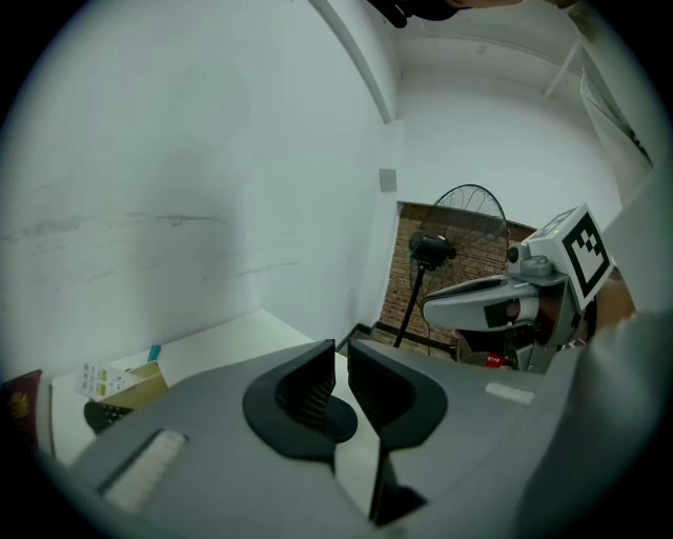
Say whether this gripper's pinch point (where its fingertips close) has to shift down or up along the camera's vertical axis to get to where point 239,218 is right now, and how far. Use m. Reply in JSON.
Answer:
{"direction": "up", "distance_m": 0.182}

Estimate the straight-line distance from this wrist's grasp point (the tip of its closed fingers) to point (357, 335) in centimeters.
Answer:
165.8

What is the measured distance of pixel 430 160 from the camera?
1095 millimetres

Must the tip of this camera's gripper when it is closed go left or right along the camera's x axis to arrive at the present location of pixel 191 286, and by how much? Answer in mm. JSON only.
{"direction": "left", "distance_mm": 346}

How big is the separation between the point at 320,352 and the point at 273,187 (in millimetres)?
487

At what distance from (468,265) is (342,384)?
5.103 feet

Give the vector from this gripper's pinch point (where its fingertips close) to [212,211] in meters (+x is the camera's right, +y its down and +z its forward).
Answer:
(-0.298, -0.185, 0.189)

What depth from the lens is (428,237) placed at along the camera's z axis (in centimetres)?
70.7

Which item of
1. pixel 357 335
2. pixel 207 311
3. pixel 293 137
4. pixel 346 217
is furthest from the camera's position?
pixel 357 335

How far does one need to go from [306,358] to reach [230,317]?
1.431 feet

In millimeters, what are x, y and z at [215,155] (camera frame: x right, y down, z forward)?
(-278, -255, 259)

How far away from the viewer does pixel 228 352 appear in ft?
0.952

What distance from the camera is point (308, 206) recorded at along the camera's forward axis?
1.948 feet

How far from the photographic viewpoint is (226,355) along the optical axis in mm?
280

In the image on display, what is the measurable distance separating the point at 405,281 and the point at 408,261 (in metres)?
0.213

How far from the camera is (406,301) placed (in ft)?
5.260

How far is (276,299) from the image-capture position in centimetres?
55.1

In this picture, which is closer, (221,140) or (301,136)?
(221,140)

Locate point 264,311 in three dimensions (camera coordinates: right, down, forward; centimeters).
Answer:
(-24.2, 14.2, 48.3)

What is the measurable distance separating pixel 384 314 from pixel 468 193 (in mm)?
1456

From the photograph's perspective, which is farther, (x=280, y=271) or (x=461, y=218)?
(x=461, y=218)

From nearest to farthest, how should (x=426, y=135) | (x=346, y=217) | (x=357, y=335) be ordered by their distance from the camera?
(x=346, y=217)
(x=426, y=135)
(x=357, y=335)

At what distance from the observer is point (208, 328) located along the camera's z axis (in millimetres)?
332

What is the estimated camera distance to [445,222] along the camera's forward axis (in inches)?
50.44

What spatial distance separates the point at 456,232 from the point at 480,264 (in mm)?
377

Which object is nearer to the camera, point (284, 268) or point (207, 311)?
point (207, 311)

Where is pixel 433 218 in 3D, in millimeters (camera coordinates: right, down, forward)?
(895, -464, 1325)
